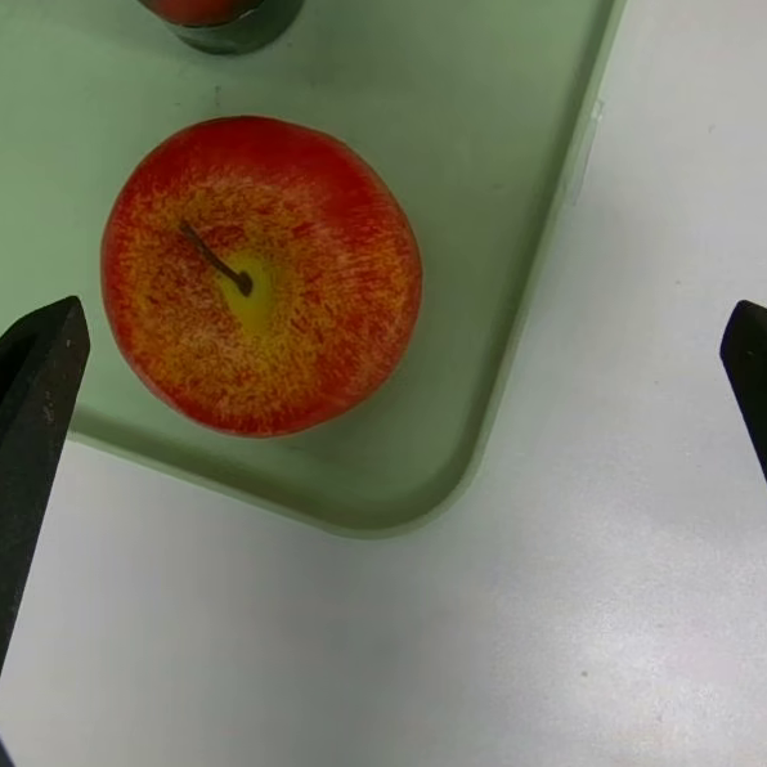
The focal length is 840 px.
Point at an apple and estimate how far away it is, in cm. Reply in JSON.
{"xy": [256, 249], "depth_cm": 18.8}
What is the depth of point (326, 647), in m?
0.256
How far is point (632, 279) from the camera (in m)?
0.236
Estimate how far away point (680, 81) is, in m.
0.233
